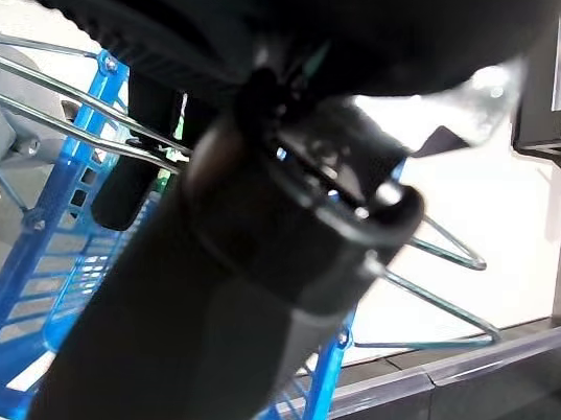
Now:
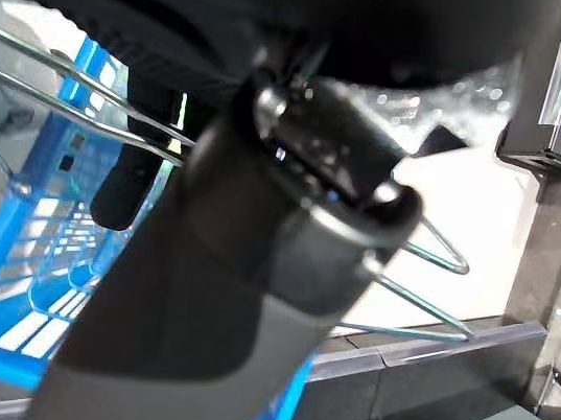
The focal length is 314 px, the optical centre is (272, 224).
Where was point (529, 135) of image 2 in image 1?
[544, 123]
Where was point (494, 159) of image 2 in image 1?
[511, 152]
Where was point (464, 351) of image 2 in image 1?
[517, 360]
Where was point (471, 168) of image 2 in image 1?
[489, 164]
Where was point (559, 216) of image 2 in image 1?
out of view
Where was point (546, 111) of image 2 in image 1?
[558, 97]
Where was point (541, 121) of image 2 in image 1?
[554, 108]
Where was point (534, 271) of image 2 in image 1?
out of view
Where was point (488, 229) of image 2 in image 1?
[519, 226]
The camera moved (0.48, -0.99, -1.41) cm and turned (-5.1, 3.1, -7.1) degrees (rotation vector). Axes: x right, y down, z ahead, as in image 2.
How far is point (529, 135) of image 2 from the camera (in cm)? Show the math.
Same point in image 1: (544, 123)
Lens distortion: small
Without the rotation = (544, 123) rotated by (5.1, -3.1, 7.1) degrees = (534, 130)
Disparity in x = 534 - 529 = 5 px, too small to triangulate
Depth by eye ~ 88.4 cm
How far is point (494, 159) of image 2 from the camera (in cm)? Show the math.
Same point in image 1: (511, 152)
Lens distortion: small
Without the rotation = (511, 152) rotated by (5.1, -3.1, 7.1) degrees = (498, 154)
Disparity in y = 154 - 159 = -5 px, too small to triangulate
Depth by eye ~ 98.3 cm
